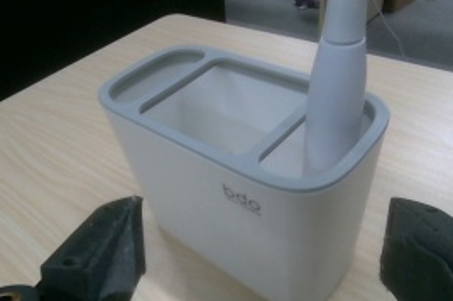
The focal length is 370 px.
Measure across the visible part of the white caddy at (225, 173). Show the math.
Physical size ≈ 12.5 cm
Edges: (203, 255), (257, 61)
Size in the image = √((257 − 203)² + (255 − 61)²) = 201 px
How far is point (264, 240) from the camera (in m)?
0.174
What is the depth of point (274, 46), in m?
0.466
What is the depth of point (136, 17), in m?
1.138
